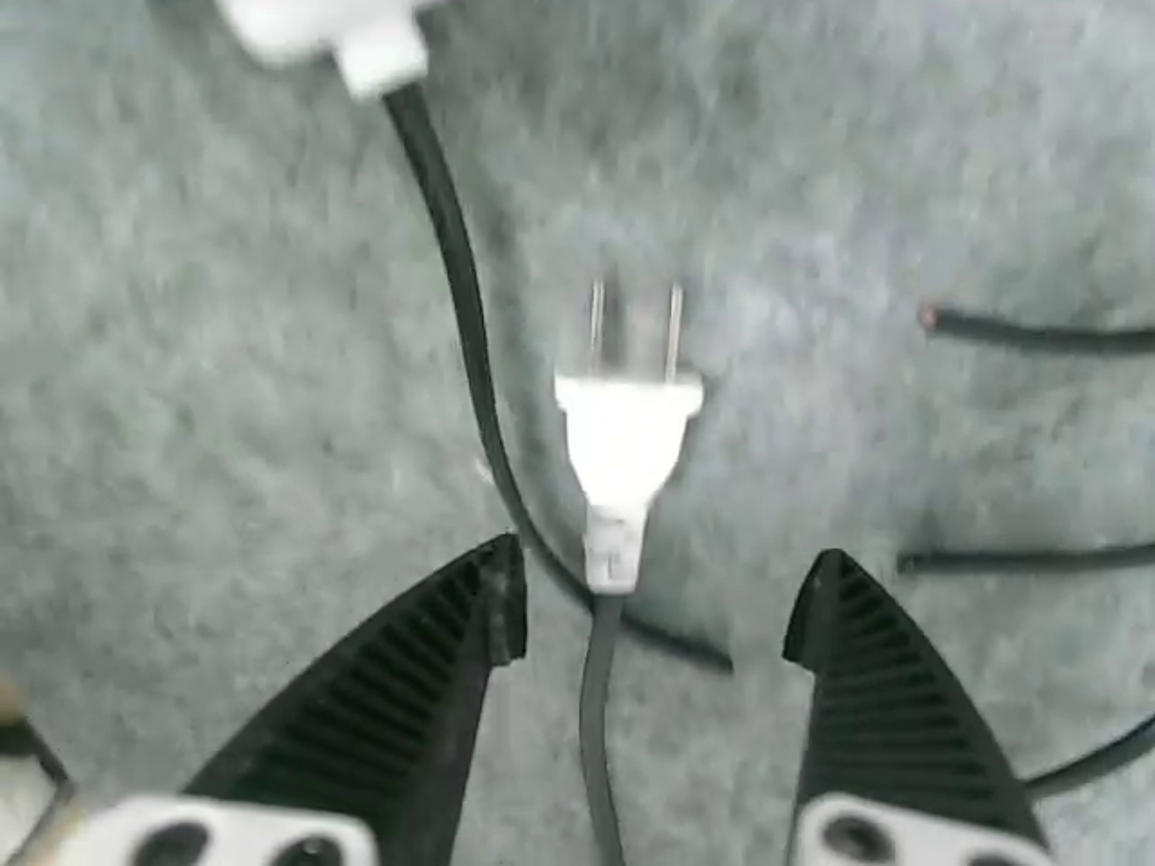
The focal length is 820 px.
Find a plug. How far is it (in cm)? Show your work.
Pixel: (623, 419)
Opposite edges: (567, 445), (685, 426)
Apparent size = sqrt((685 - 567)**2 + (445 - 426)**2) = 120 px
Real size ~ 2.1 cm
Distance from the camera = focal length * real size / apparent size = 820 * 2.1 / 120 = 14.3 cm
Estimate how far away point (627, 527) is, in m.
0.155
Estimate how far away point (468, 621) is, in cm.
11.1
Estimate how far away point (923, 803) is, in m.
0.080
